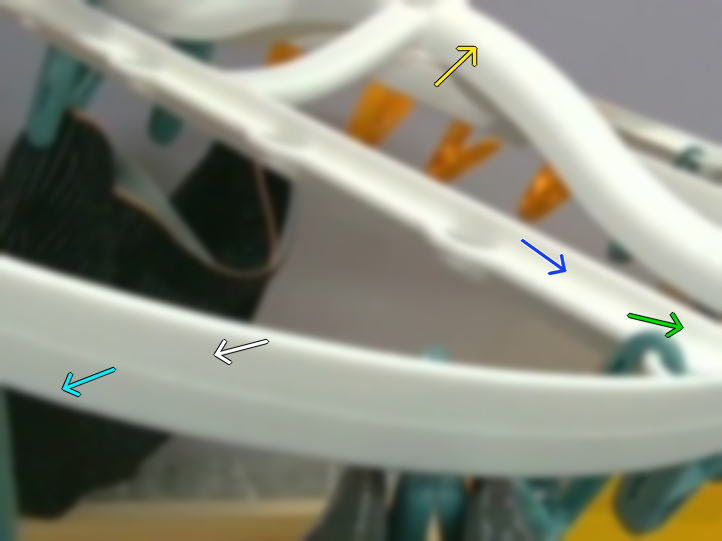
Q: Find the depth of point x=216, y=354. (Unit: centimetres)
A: Roughly 11.9 centimetres from the viewpoint.
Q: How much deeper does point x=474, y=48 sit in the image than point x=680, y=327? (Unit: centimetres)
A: Point x=474, y=48 is 10.3 centimetres farther back.
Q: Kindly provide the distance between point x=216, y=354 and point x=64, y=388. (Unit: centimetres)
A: Close to 2.1 centimetres.
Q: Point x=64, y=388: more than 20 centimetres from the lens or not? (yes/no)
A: No.
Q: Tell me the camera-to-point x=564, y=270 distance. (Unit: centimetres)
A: About 19.0 centimetres from the camera.
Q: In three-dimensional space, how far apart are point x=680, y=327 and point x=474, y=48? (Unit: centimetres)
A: Somewhere around 13.3 centimetres.
